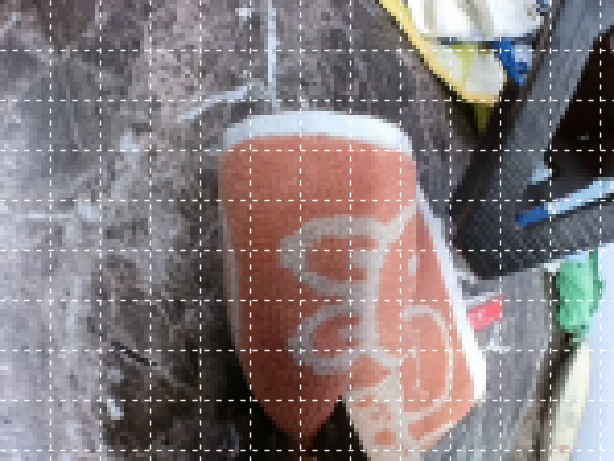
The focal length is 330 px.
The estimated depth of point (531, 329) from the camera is 24.3 centimeters.
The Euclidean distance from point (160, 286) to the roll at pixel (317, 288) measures 5.6 centimeters.
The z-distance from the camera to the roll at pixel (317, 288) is 6.7 centimeters.
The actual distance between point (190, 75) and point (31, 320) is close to 10.0 centimeters.
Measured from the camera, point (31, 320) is 7.4 centimeters away.
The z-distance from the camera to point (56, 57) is 8.3 centimeters.
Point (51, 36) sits 8.1 centimeters from the camera.
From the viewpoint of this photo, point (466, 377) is 13.0 centimeters away.
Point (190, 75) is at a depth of 10.9 centimeters.
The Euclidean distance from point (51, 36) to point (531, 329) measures 38.2 centimeters.
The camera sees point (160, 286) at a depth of 9.7 centimeters.
